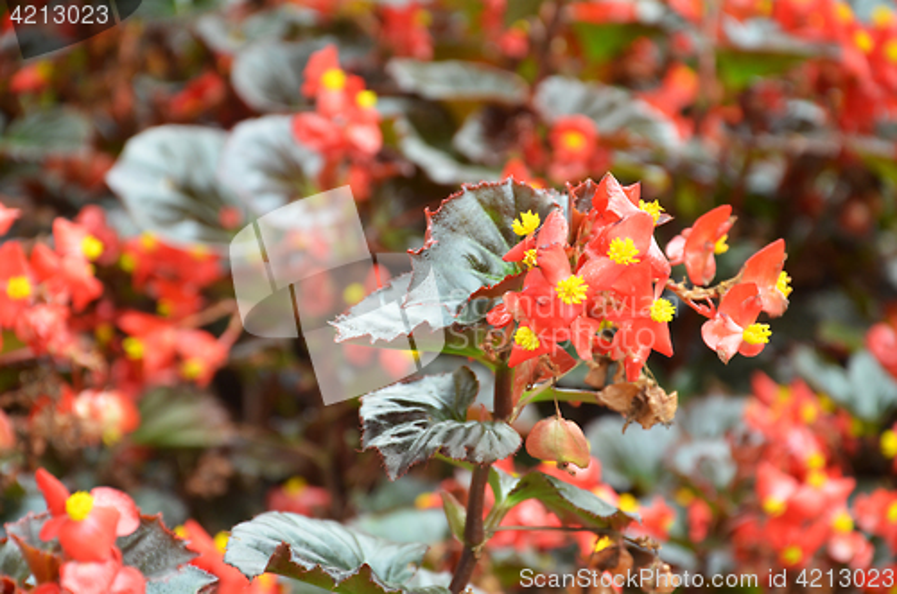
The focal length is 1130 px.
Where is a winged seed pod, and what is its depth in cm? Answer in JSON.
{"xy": [558, 442], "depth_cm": 24.0}
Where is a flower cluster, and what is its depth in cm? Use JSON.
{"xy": [628, 282], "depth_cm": 23.3}
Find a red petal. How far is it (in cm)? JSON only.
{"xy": [705, 243], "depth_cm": 25.8}
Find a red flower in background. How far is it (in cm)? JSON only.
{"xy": [87, 519], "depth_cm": 24.7}
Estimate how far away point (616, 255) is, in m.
0.229
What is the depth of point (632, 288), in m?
0.233
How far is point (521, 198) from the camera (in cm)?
25.2
